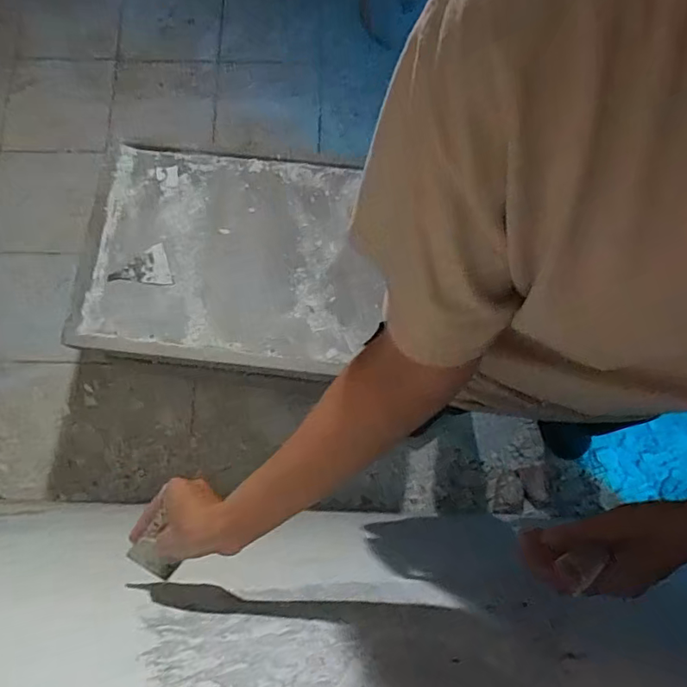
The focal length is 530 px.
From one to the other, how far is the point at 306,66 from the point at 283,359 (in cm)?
109.7

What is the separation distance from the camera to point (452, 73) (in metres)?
0.185

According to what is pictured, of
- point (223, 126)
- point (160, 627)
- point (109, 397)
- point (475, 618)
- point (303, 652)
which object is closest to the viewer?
point (303, 652)

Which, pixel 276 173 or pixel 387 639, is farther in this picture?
pixel 276 173

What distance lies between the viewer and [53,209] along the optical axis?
1575 mm

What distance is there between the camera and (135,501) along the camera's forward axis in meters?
1.323

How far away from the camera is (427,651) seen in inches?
15.28

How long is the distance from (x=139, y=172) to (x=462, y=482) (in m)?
1.027

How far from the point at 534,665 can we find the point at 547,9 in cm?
39.0

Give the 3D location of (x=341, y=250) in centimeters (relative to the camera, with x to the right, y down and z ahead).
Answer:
(-0.4, -18.9, 107.8)

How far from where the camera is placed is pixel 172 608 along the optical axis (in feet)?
1.539

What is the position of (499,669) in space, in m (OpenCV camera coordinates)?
(0.105, 0.220, 0.358)

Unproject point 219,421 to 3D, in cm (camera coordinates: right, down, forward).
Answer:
(-32.0, 20.2, 137.1)

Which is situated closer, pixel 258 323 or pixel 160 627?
pixel 160 627

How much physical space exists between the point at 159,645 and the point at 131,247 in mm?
853

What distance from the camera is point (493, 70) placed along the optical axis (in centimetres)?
17.4

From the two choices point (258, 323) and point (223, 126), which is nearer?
point (258, 323)

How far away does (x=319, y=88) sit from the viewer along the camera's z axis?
162.3 centimetres

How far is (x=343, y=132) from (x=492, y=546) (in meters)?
1.236

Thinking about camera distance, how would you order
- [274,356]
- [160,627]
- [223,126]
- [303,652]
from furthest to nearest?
[223,126]
[274,356]
[160,627]
[303,652]

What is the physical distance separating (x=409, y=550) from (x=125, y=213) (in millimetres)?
969

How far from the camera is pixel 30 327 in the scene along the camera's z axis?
1411 millimetres

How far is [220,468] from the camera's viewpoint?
1362 mm
